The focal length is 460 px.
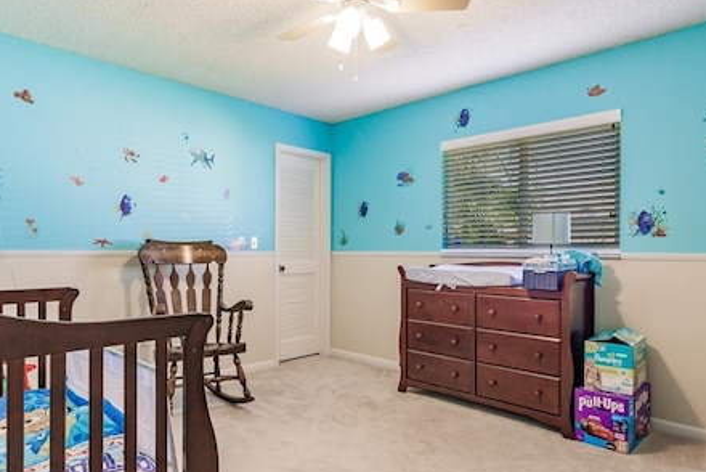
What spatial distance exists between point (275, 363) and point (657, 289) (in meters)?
2.85

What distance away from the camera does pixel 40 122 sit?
2728 mm

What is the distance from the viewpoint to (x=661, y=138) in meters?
2.75

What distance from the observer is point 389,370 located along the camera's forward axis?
12.9 ft

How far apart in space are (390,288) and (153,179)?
211 cm

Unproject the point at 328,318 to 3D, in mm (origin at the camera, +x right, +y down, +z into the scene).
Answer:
(-255, 822, 4467)

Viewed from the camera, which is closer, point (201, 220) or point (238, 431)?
point (238, 431)

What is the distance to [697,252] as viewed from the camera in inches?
103

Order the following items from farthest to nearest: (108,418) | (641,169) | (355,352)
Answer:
(355,352) → (641,169) → (108,418)

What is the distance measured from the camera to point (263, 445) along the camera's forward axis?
234cm

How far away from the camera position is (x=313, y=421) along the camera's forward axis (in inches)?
106

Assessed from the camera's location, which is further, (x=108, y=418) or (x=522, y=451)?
(x=522, y=451)

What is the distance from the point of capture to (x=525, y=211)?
3.34m

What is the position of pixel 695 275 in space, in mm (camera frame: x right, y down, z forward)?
(1882, 225, 2614)

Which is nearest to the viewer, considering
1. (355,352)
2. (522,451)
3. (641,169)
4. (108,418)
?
(108,418)

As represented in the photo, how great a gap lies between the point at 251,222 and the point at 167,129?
971mm

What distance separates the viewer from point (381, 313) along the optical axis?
4.07 meters

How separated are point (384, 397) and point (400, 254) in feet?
4.16

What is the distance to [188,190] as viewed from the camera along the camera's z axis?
3.43m

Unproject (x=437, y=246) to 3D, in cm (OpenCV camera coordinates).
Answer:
(67, 9, 376)

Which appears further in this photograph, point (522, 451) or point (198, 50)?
point (198, 50)

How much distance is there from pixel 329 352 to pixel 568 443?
2.43 metres

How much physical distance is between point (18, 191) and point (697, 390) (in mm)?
4019
